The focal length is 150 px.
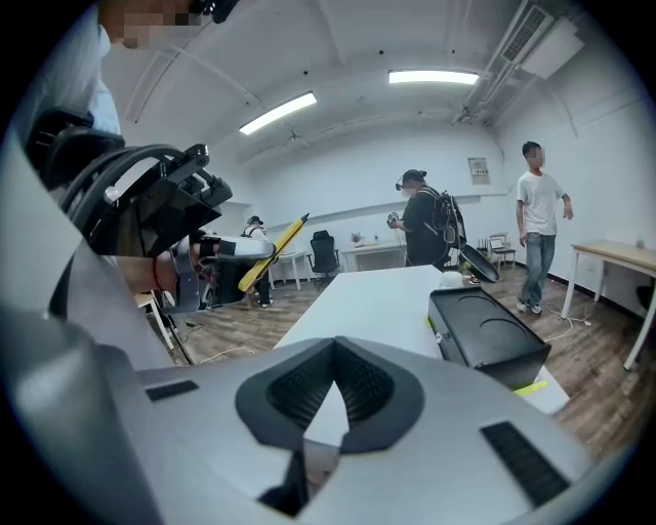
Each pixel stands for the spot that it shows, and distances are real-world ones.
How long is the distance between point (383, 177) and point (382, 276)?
2574mm

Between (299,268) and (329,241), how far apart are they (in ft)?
3.31

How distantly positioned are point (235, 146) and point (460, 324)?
3.98 metres

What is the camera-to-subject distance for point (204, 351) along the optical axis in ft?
4.40

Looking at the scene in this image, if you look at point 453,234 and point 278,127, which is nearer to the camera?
point 453,234

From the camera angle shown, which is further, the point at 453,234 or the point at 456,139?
the point at 456,139

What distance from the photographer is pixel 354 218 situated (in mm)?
3040

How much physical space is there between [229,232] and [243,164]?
1626 mm

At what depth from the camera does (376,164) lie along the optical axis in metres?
2.63

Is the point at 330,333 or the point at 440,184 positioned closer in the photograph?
the point at 330,333

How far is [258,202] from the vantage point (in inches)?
135.52

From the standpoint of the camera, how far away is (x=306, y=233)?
3.36m

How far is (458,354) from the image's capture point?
17.5cm

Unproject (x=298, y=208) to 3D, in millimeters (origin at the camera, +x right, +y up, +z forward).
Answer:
(-709, 1136, 3236)

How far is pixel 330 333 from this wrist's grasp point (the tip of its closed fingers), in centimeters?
33.6

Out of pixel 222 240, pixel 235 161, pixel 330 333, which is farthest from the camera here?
pixel 235 161

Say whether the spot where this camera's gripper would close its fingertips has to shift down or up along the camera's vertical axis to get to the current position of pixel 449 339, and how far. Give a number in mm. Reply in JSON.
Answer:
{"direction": "down", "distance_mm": 85}

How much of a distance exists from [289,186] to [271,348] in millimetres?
3105

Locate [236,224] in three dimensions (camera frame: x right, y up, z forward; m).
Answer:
(-2.333, 0.904, 3.405)

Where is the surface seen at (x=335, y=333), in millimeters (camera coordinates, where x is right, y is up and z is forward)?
(12, -202, 405)

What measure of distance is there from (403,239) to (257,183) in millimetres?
3557

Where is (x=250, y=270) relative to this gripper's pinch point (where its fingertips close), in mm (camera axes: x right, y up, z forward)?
(-108, 40, 100)

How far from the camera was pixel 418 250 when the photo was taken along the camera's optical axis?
4.199 feet

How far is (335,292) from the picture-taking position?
70.5 cm

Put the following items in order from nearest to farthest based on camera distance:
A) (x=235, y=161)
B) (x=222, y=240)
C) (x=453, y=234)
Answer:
(x=222, y=240) → (x=453, y=234) → (x=235, y=161)

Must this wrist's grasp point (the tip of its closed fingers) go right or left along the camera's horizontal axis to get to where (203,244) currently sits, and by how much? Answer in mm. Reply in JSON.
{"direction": "left", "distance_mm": 171}

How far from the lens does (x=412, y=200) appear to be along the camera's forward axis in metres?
1.20
